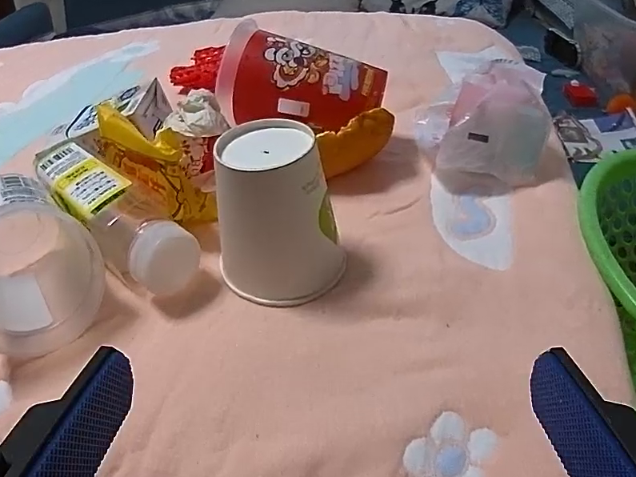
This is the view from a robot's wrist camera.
> Would a person carrying the red noodle tub at <303, 80> over to the plastic bottle have to move it toward the right or the left side of the photo?
Left.
> Direction check: does moving the crumpled plastic bag at <496, 128> to the upside-down paper cup mean going left or right in the image?
Left.
> Is the upside-down paper cup narrower than a width of 3 centimeters?
No.
> To reach the crumpled plastic bag at <496, 128>, which vertical direction in the picture must the plastic bottle travel?
Up.
> In screen terms, is the upside-down paper cup up or down from the red noodle tub at <303, 80>?
Down.
